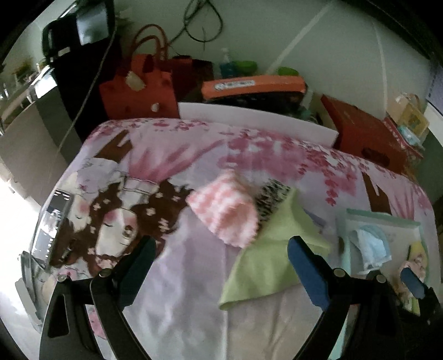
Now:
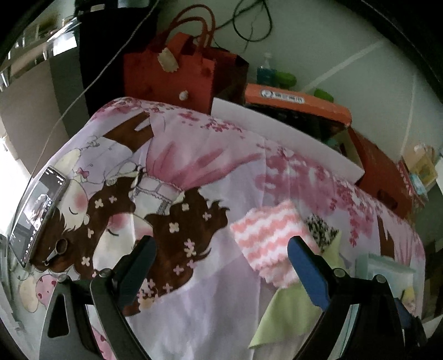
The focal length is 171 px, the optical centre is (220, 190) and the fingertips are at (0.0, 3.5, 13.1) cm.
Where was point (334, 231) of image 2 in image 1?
[288, 189]
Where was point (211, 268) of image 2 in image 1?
[180, 237]
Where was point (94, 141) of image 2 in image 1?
[87, 162]
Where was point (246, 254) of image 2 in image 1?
[204, 221]
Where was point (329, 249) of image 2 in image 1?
[283, 206]
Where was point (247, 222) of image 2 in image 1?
[197, 193]
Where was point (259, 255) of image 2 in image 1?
[210, 219]
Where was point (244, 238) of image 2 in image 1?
[196, 206]
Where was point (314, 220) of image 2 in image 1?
[269, 184]
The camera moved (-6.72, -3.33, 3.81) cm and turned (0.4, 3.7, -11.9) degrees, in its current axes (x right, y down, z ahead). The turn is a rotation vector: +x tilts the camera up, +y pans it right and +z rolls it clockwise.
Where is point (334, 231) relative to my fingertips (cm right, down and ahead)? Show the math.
Match in image 1: (288, 189)
Lens distortion: too large to triangulate
Depth ≈ 17.2 cm
Right of the camera ≈ 14.0 cm
Down from the camera ≈ 5.0 cm
From the fingertips = (right, down, depth) - fingertips = (14.0, 5.0, 17.2) - (0.0, 3.5, 13.1) = (14.0, 1.5, 4.1) cm
Would closing now pinch that exact spot? no
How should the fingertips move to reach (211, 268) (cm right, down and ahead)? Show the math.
Match in image 1: (180, 237)
Lens distortion: small
Without the rotation = (180, 237) rotated by (-0.4, -3.7, 11.9) degrees = (159, 229)
Shift in x = 159 - 211 = -52 px
Pixels from centre = 159 - 220 = -61 px
Depth = (focal length · move right - pixels from centre · move ahead) / shift = (171 · (-6.72) - (-61) · 3.81) / (-52) = (-1149.12 - (-232.41)) / (-52) = -916.71 / (-52) = 17.6 cm
Right of the camera ≈ -1.0 cm
Down from the camera ≈ 8.7 cm
From the fingertips = (right, down, depth) - fingertips = (-1.0, 8.7, 17.6) - (0.0, 3.5, 13.1) = (-1.0, 5.2, 4.5) cm
Would closing now pinch that exact spot? no
